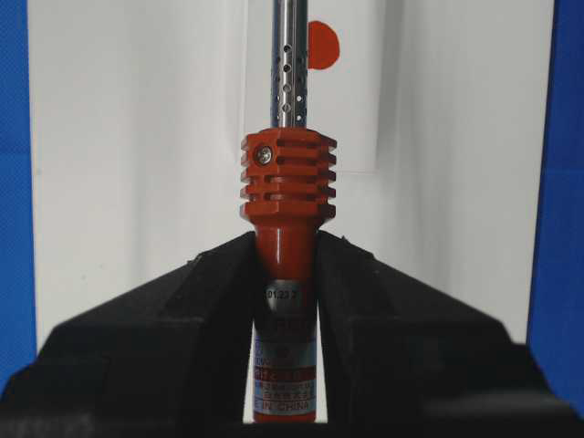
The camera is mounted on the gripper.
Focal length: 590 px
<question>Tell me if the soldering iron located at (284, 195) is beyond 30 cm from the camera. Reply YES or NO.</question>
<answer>NO</answer>
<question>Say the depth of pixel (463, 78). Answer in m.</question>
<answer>0.261 m</answer>
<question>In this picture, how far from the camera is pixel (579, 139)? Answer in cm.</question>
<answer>28.3 cm</answer>
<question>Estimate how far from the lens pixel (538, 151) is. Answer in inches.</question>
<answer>10.7 in</answer>
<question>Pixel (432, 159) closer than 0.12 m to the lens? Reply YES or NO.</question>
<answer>NO</answer>
